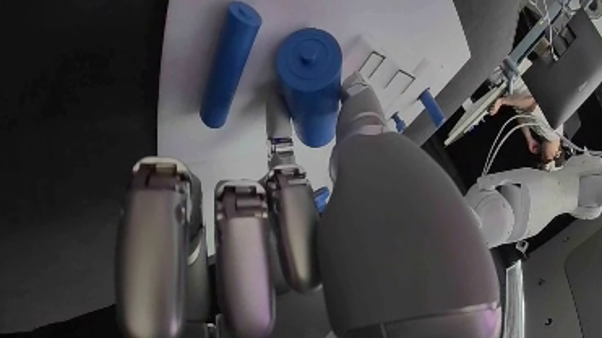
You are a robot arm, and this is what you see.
What's your best estimate of how long the thin blue rod is (cm)? Roughly is fine. Just the number. Answer: 5
How far from the camera would you say the thin blue rod is (cm)? Roughly is fine. Just the number. Answer: 8
